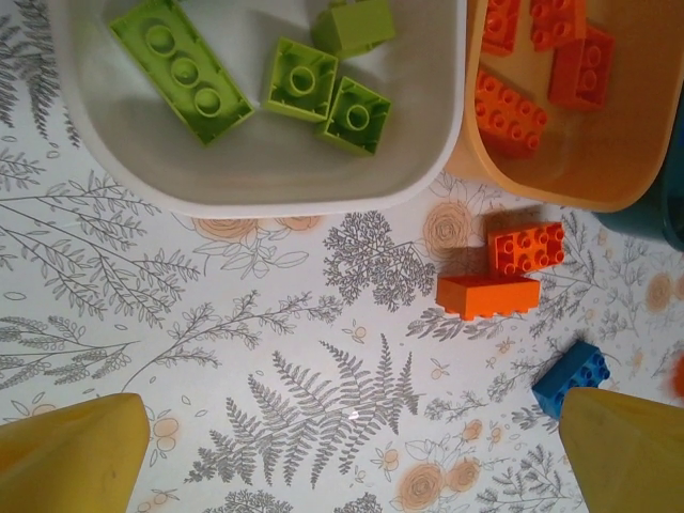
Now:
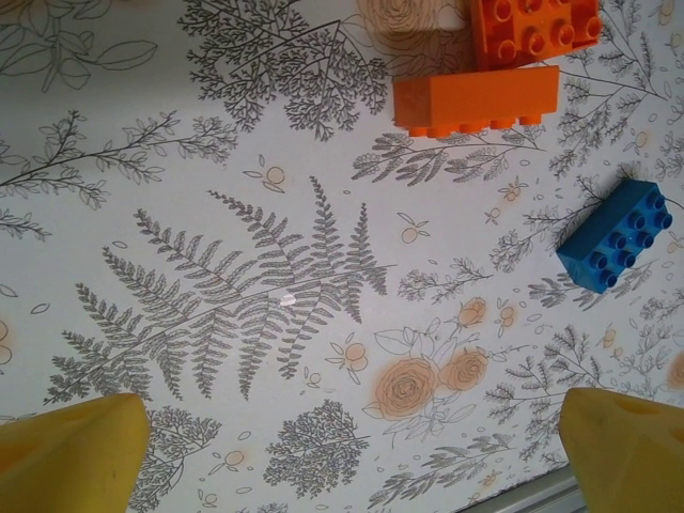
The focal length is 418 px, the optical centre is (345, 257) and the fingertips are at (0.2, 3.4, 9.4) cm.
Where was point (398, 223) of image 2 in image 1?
[430, 366]
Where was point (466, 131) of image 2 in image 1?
[483, 316]
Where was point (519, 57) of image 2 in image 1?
[516, 271]
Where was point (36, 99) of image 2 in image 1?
[236, 283]
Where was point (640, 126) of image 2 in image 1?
[588, 305]
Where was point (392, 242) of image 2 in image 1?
[425, 378]
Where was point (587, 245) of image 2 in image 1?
[553, 387]
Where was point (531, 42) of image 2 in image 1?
[523, 263]
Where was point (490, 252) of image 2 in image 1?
[487, 387]
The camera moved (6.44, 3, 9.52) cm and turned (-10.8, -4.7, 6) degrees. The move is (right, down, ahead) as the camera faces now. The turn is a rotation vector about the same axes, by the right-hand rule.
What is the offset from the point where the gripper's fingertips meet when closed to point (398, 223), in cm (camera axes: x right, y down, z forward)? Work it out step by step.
In image 1: (430, 366)
Lens distortion: small
With the camera's turn undone = (430, 366) rotated by (10.8, 4.7, -6) degrees = (470, 275)
Shift in x = 470 - 398 = 72 px
Pixels from centre = 470 - 345 = 125 px
Depth = (focal length * move right - pixels from centre * move ahead) / shift = (418 * 6.44 - 125 * 9.52) / 72 = (2691.92 - 1190) / 72 = 1501.92 / 72 = 20.9 cm
Right of the camera = (x - centre x) * depth / focal length = (398 - 345) * 20.9 / 418 = 2.6 cm
Down from the camera = (y - centre y) * depth / focal length = (223 - 257) * 20.9 / 418 = -1.7 cm
From the fingertips = (right, down, depth) - fingertips = (2.6, -1.7, 20.9) - (0.2, 3.4, 9.4) = (2.4, -5.1, 11.5) cm
Would closing now pinch that exact spot? no
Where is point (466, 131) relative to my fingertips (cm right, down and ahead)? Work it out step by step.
In image 1: (483, 316)
Lens distortion: small
With the camera's turn undone = (483, 316) rotated by (10.8, 4.7, -6) degrees = (523, 221)
Shift in y = 221 - 131 = 90 px
Pixels from centre = 221 - 257 = -36 px
Depth = (focal length * move down - pixels from centre * move ahead) / shift = (418 * 3 - (-36) * 9.52) / 90 = (1254 - (-342.72)) / 90 = 1596.72 / 90 = 17.7 cm
Right of the camera = (x - centre x) * depth / focal length = (466 - 345) * 17.7 / 418 = 5.1 cm
Down from the camera = (y - centre y) * depth / focal length = (131 - 257) * 17.7 / 418 = -5.3 cm
From the fingertips = (right, down, depth) - fingertips = (5.1, -5.3, 17.7) - (0.2, 3.4, 9.4) = (4.9, -8.7, 8.3) cm
Would closing now pinch that exact spot? no
